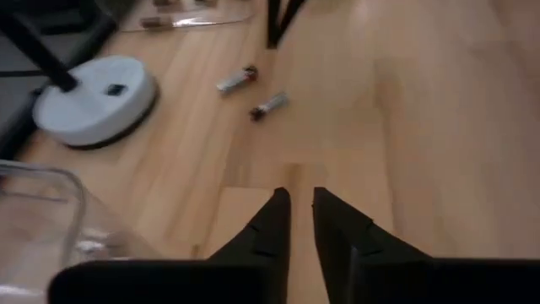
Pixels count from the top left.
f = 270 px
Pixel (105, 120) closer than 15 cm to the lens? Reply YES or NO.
NO
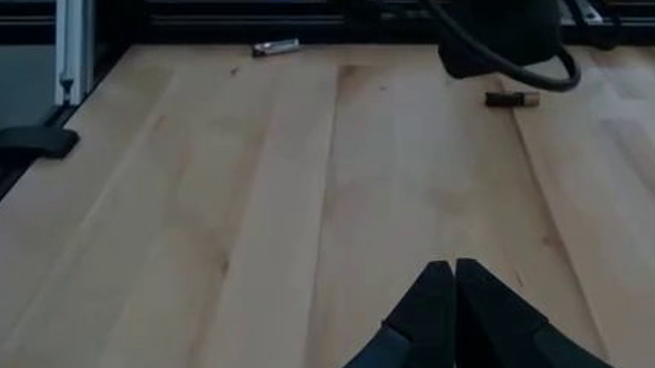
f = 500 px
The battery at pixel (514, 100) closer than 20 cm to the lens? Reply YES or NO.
NO
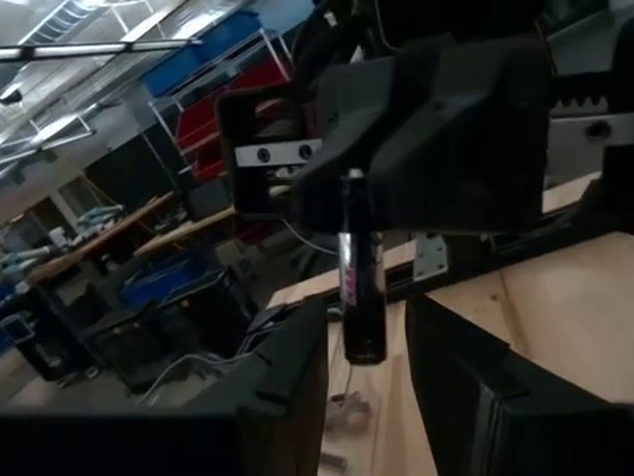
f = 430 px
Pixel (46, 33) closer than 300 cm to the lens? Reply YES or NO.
NO
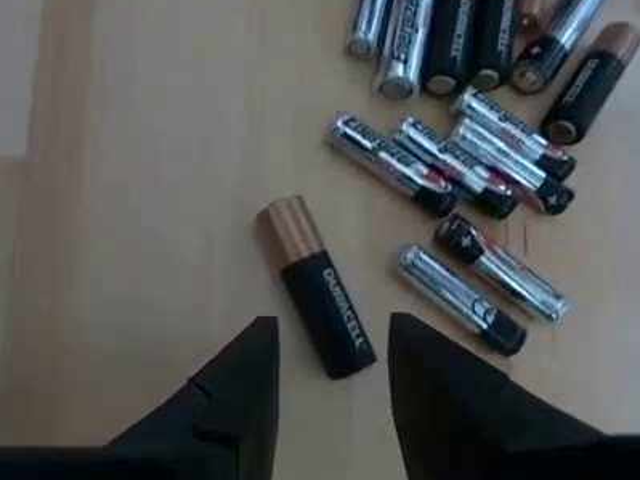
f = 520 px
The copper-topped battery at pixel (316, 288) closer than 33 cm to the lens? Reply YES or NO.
YES
